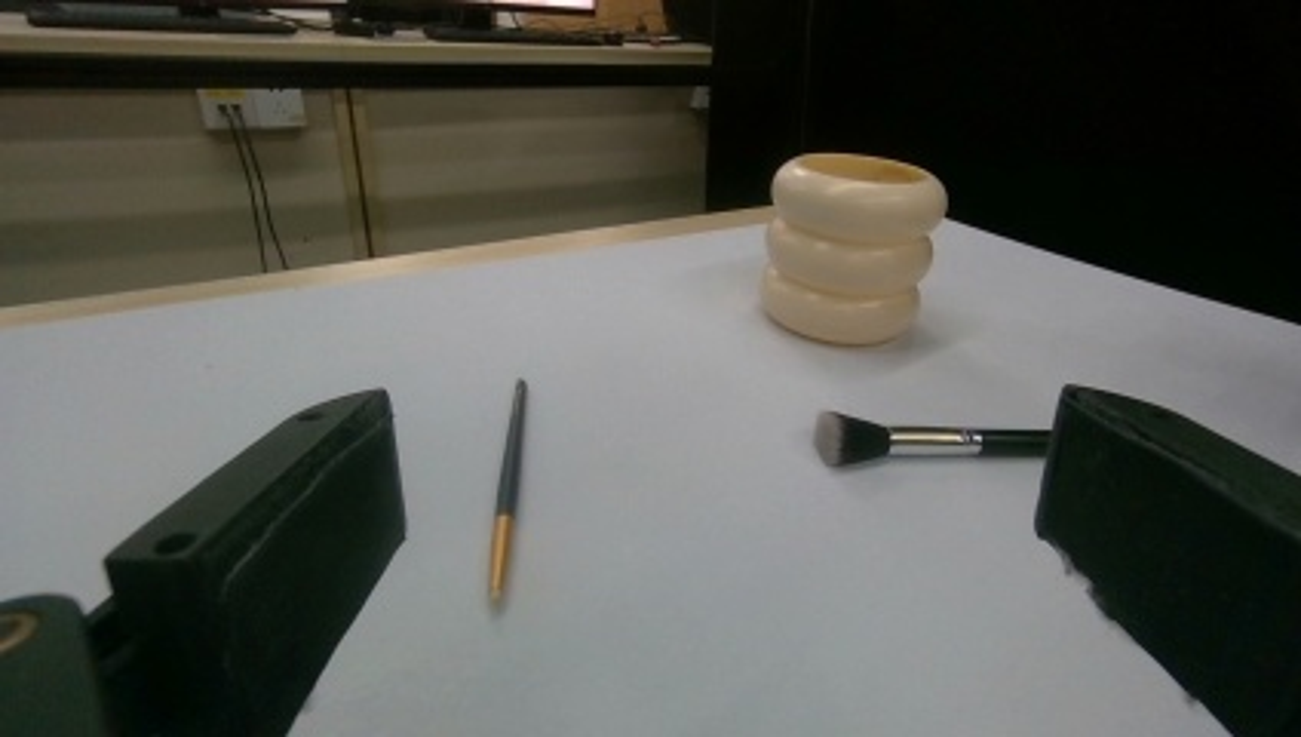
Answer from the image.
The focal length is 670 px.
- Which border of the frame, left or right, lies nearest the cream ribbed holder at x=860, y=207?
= right
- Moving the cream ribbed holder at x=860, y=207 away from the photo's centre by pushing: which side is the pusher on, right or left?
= left
